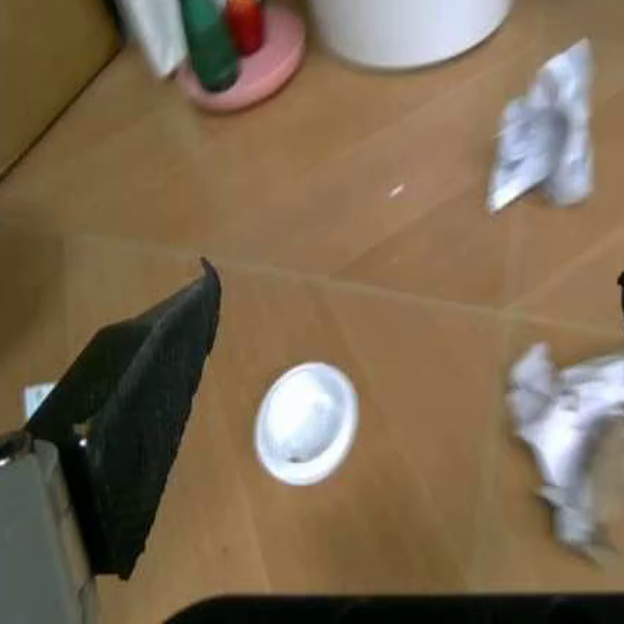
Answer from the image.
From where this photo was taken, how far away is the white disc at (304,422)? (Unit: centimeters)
43.3
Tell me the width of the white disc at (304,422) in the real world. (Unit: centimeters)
9.4
